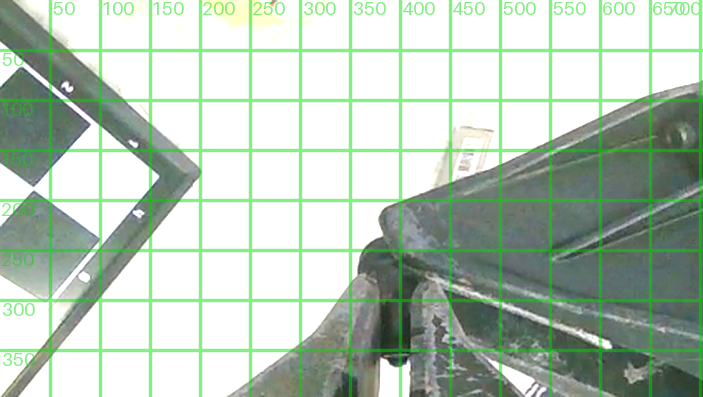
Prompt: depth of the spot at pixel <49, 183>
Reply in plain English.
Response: 27.9 cm or so.

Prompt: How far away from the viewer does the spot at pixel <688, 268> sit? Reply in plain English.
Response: About 14.9 cm.

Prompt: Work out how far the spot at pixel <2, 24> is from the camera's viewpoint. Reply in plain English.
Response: Maybe 26.3 cm.

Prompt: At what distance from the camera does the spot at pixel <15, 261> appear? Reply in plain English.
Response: Estimated at 27.6 cm.

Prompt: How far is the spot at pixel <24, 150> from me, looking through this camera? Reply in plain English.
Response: Around 27.2 cm.

